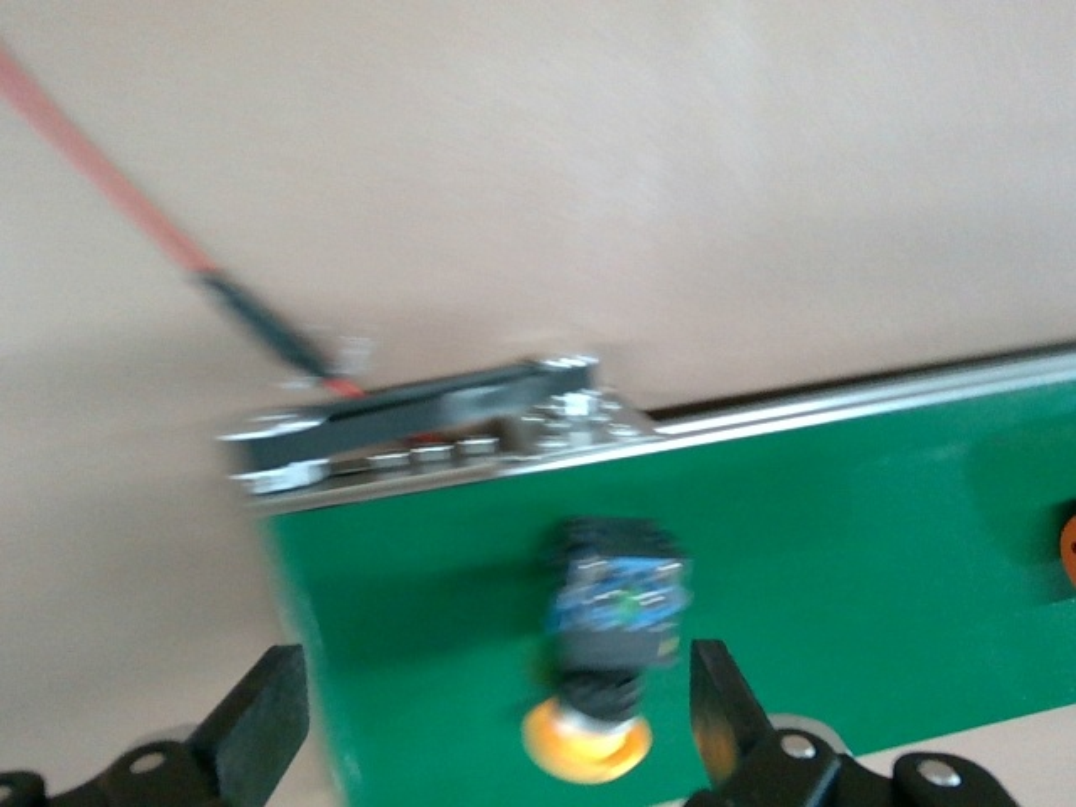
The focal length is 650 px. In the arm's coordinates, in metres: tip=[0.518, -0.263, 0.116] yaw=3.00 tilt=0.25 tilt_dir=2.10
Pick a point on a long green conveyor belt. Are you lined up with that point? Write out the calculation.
Long green conveyor belt: at (873, 540)
Where the gripper would land: (485, 551)
Offset right in the image ≈ 0.143 m
Offset up in the image ≈ -0.011 m
Image right, in the arm's axes = (cos(yaw), sin(yaw)) = (cos(3.00), sin(3.00)) = (-0.990, 0.141)
Image up, in the arm's axes = (-sin(yaw), cos(yaw)) = (-0.141, -0.990)
Move = offset right * image right + offset up * image up = 0.143 * (-0.990, 0.141) + (-0.011) * (-0.141, -0.990) = (-0.140, 0.031) m
Goal = tip + move = (0.518, -0.263) + (-0.140, 0.031) = (0.378, -0.232) m
Length of the move = sqrt((-0.140)^2 + 0.031^2) = 0.143 m
Lined up (within 0.02 m)? 0.143 >= 0.02, so no
